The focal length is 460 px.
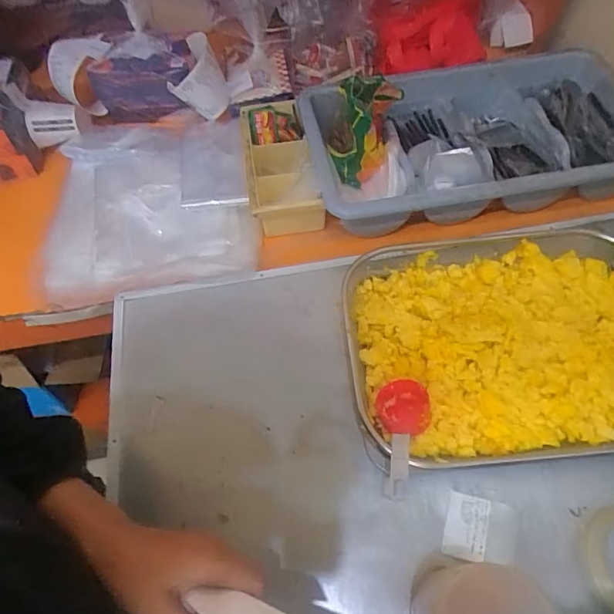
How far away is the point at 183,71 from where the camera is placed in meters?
0.770

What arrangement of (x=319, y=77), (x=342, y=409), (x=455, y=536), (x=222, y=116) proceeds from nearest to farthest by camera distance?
1. (x=455, y=536)
2. (x=342, y=409)
3. (x=222, y=116)
4. (x=319, y=77)

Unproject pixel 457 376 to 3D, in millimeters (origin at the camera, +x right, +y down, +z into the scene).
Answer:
(167, 77, 509)

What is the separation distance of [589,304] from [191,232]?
0.542m

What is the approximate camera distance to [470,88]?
771 millimetres

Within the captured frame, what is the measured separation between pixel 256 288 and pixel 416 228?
27.1 centimetres

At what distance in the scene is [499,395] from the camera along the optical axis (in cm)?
48.5

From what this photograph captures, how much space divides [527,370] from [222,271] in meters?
0.409

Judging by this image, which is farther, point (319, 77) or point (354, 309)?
point (319, 77)

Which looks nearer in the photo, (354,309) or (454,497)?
(454,497)

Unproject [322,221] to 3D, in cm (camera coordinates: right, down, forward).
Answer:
(2.2, -12.7, 68.1)

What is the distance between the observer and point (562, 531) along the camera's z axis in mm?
473

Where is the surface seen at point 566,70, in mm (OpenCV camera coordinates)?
(425, -387, 750)

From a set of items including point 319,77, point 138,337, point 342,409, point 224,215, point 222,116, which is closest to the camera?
point 342,409

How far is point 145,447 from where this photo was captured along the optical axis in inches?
20.83

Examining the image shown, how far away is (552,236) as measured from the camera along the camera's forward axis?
1.926 ft

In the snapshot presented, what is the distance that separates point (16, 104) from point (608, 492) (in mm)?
1002

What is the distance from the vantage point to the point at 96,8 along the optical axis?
102.6 centimetres

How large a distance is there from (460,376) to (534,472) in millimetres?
127

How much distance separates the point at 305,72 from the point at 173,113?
27.8 cm

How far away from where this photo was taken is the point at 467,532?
0.463 meters

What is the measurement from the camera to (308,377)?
56.8cm
